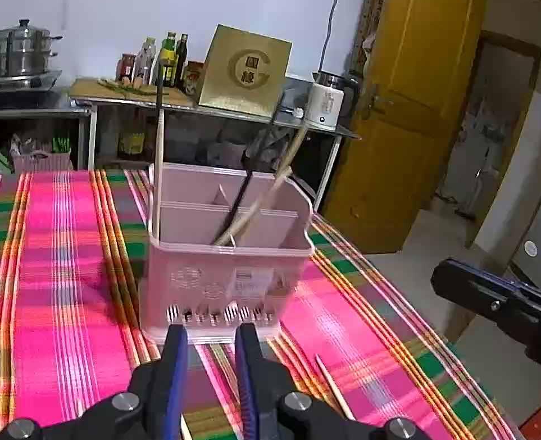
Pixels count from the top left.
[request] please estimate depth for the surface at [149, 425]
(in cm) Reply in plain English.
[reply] About 6.6 cm.
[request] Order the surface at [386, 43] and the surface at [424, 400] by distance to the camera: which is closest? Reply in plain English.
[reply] The nearer one is the surface at [424, 400].
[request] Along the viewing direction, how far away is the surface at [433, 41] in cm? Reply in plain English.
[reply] Around 150.3 cm.
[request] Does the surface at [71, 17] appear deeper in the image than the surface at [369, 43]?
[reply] No.
